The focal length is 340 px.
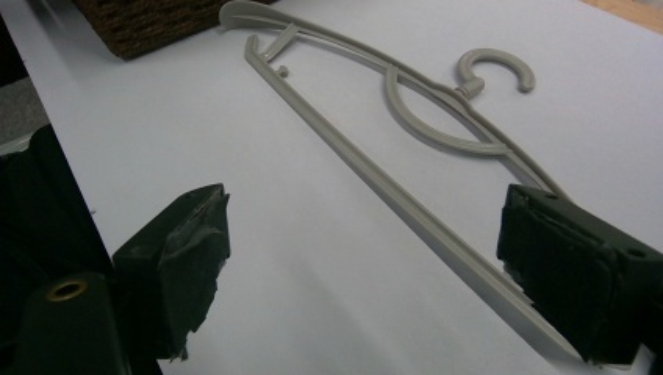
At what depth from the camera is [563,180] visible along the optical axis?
0.759ft

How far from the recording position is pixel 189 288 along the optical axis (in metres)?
0.074

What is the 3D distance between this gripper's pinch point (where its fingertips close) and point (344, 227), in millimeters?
102

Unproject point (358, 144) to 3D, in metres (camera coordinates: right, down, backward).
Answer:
(0.020, -0.031, -0.249)

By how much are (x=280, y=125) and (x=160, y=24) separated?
0.506 feet

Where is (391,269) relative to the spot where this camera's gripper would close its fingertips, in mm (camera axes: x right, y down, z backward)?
(26, 41, -84)

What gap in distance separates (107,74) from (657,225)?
0.426m

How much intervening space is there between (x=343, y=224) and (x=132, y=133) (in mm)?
176

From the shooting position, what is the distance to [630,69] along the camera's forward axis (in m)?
0.299

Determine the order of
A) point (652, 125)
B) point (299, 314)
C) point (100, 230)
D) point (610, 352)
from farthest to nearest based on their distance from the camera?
point (652, 125)
point (100, 230)
point (299, 314)
point (610, 352)

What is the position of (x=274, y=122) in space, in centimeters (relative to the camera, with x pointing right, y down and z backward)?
(-4.4, -5.0, -26.2)

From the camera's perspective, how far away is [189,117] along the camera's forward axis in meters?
0.265

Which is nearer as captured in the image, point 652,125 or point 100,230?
point 100,230

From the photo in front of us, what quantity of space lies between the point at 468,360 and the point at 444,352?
0.012 m

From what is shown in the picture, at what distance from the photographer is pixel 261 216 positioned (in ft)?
0.711

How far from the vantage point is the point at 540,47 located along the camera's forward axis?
317 millimetres

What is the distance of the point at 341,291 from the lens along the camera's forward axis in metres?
0.190

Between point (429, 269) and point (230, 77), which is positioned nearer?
point (429, 269)

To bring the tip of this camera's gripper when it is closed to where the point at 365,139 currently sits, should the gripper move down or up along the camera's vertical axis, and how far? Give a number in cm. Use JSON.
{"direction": "up", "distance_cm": 4.2}

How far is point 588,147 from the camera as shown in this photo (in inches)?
9.75

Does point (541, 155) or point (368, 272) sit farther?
point (541, 155)

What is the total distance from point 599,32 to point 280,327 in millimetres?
399

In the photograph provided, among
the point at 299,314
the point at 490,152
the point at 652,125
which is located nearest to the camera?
the point at 299,314

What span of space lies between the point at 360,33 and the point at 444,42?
0.081 metres

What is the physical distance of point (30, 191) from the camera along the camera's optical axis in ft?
1.034

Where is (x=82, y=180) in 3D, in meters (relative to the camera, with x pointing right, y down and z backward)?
(-0.171, -0.005, -0.232)

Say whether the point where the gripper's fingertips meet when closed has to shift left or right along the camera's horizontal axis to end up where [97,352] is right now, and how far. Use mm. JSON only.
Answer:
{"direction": "left", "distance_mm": 43}
